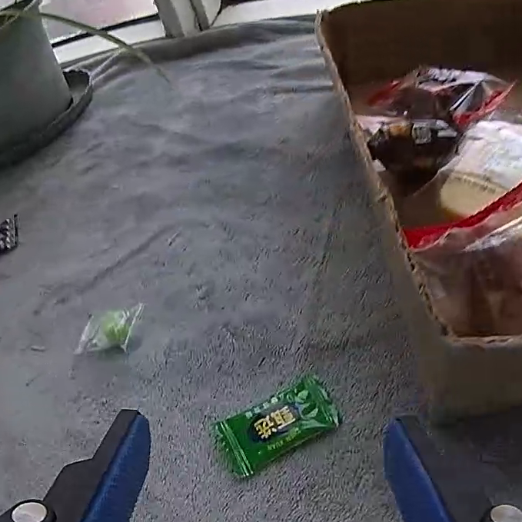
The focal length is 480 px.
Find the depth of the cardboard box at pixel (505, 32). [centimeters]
26.7 cm.
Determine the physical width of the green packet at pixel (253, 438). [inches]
0.9 in.
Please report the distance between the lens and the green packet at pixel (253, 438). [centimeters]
18.0 cm.
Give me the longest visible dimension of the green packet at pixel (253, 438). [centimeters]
4.7 cm.
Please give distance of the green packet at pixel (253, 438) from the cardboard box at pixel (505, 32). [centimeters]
31.6 cm.
